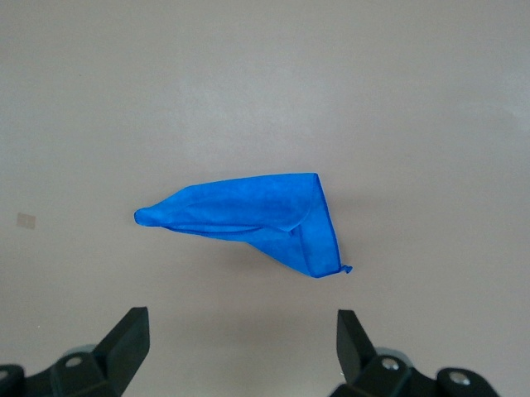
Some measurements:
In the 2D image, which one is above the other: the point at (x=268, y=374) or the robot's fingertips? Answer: the robot's fingertips
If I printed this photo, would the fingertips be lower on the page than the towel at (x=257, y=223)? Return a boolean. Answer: true
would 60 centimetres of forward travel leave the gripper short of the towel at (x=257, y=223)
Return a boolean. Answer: false
